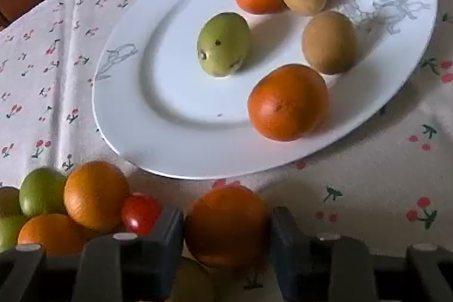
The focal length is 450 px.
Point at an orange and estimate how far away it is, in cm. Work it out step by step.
Pixel: (287, 106)
Edge pixels: (257, 130), (319, 75)
Size in the image = √((319 − 257)² + (130 − 75)²) = 83 px
Physical size ≈ 3.2 cm
Depth = focal length × physical size ÷ size in the image = 450 × 3.2 ÷ 83 = 17.3 cm
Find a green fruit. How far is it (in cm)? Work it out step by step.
Pixel: (224, 38)
Edge pixels: (223, 12), (223, 76)
Size in the image = 76 − 12 = 64 px
Physical size ≈ 3.3 cm
Depth = focal length × physical size ÷ size in the image = 450 × 3.3 ÷ 64 = 23.2 cm
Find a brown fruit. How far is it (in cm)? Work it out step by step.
Pixel: (327, 35)
Edge pixels: (329, 11), (329, 74)
Size in the image = 74 − 11 = 63 px
Physical size ≈ 2.8 cm
Depth = focal length × physical size ÷ size in the image = 450 × 2.8 ÷ 63 = 20.0 cm
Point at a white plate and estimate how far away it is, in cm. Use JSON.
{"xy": [171, 119], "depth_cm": 22.8}
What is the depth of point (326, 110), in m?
0.168
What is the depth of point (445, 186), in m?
0.146
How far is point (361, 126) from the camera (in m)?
0.180
